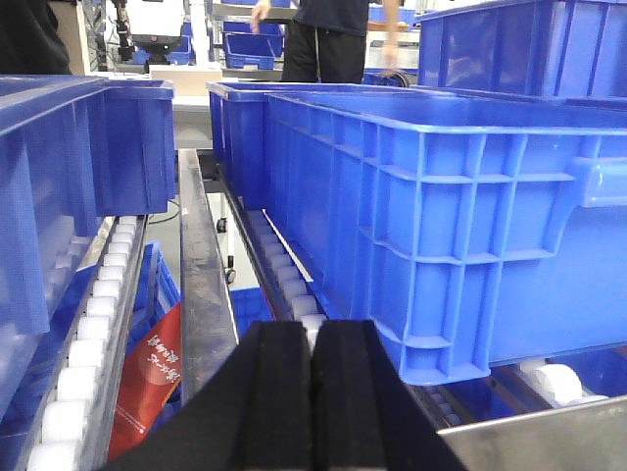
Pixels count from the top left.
Depth to the spot at (253, 345), please. Use inches.

about 3.9 inches

Checking: how far is the bin at (459, 216) from my camera right now in inches? Answer n/a if you can't see it.

about 11.0 inches

